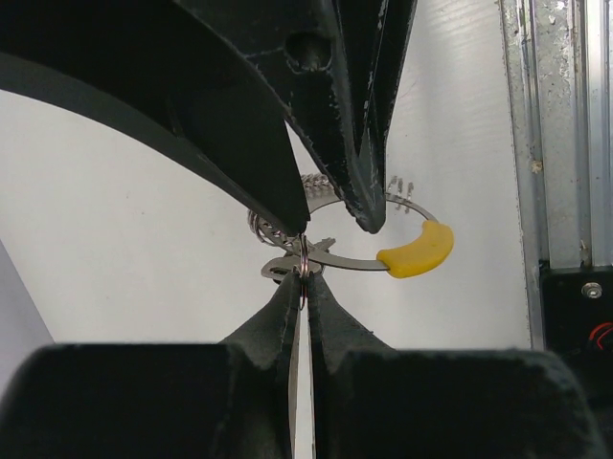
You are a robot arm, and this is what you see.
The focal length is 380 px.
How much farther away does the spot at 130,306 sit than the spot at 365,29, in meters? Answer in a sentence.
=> The spot at 130,306 is farther by 0.437 m.
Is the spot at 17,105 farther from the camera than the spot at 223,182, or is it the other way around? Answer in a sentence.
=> I'd go with the spot at 17,105.
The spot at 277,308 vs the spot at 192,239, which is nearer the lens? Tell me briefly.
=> Going with the spot at 277,308.
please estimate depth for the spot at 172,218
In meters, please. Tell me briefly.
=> Looks like 0.436 m.
